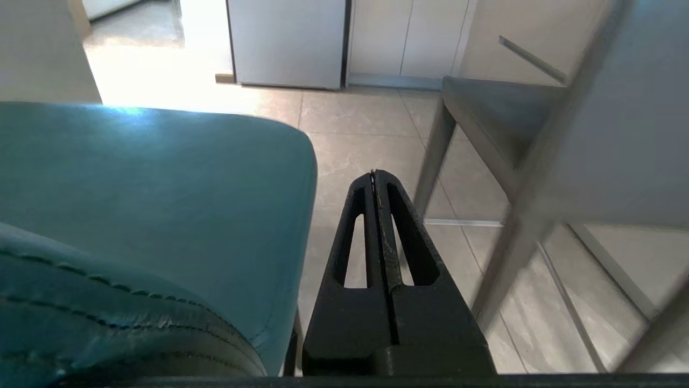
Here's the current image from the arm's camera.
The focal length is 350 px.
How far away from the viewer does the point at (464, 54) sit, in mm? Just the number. 2156
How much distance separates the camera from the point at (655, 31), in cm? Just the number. 31
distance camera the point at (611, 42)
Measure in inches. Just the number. 12
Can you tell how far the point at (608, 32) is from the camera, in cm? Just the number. 31
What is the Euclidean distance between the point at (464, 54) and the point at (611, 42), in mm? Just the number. 2041
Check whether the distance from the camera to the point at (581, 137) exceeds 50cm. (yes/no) No
